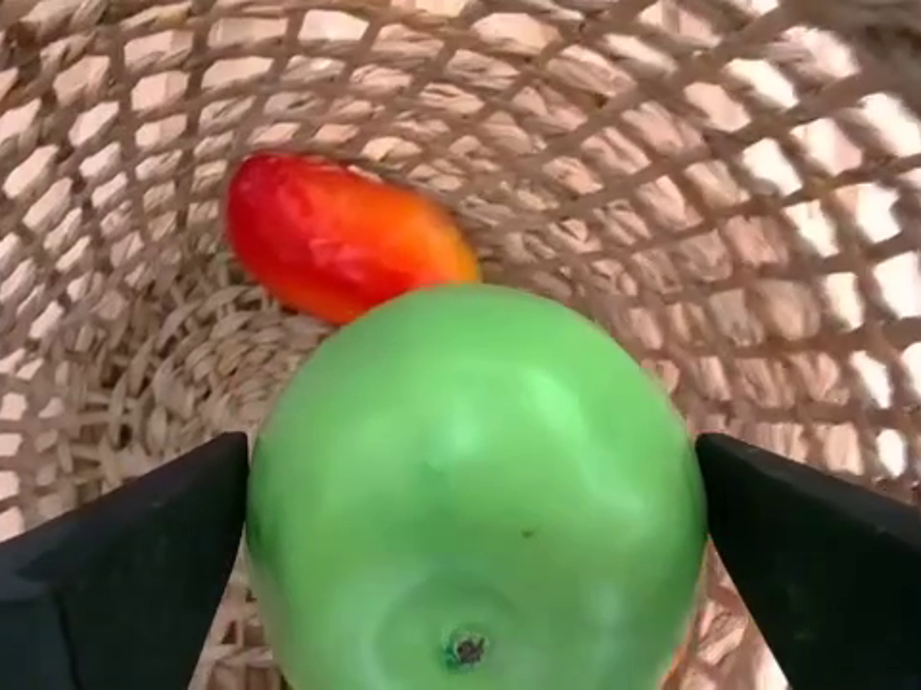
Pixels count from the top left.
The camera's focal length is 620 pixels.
Teleop check: in the wrist view, should I jog up or down to line up with the red-orange fruit @ 340,238, and how far? Measure in cm. Round it.
=> up by 1 cm
Give the horizontal offset in the image from the fingertips to the red-orange fruit @ 340,238.
A) right by 4 cm B) left by 4 cm
=> B
Q: how far are the fingertips from the green apple @ 474,487? Measure in cm. Round it.
=> 3 cm
How much more must the gripper move forward for its fingers to be level with the red-orange fruit @ 340,238?
A) 15 cm B) 29 cm
=> A
